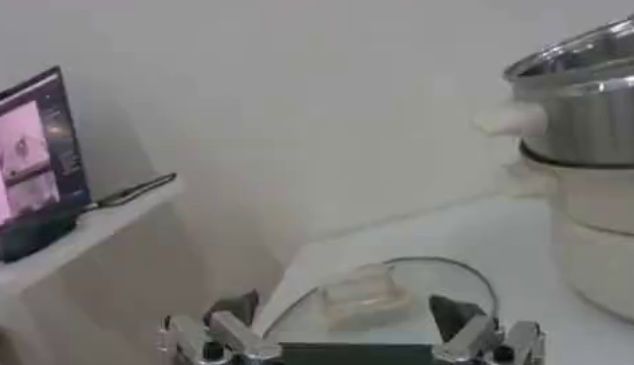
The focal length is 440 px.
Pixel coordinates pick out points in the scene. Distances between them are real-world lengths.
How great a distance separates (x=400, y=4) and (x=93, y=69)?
0.601 m

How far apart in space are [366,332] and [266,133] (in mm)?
439

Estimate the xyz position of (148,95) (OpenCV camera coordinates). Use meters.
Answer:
(-0.326, -0.167, 0.863)

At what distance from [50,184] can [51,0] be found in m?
0.360

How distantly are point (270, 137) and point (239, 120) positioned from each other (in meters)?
0.067

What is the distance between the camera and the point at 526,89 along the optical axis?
1.161 ft

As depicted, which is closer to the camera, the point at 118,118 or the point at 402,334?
the point at 402,334

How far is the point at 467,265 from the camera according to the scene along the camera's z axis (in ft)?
1.850

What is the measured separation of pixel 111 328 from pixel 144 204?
0.599m

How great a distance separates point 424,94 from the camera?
72.3 centimetres

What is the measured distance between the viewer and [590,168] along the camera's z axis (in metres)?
0.319

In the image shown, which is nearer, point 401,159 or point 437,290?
point 437,290

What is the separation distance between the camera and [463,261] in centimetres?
57.5

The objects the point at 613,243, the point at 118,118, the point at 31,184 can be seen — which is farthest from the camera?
the point at 118,118

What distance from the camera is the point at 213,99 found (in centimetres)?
82.9

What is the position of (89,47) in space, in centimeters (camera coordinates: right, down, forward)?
(-44.1, -26.0, 86.4)

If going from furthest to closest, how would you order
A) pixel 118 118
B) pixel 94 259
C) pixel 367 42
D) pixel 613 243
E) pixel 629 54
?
pixel 94 259 → pixel 118 118 → pixel 367 42 → pixel 629 54 → pixel 613 243

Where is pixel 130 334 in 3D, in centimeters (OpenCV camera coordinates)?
(-45.6, 37.3, 107.7)

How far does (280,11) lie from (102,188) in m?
0.542

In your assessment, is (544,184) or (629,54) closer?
(544,184)

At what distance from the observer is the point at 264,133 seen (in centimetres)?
82.2

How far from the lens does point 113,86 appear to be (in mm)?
876

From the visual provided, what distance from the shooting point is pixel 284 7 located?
743 mm
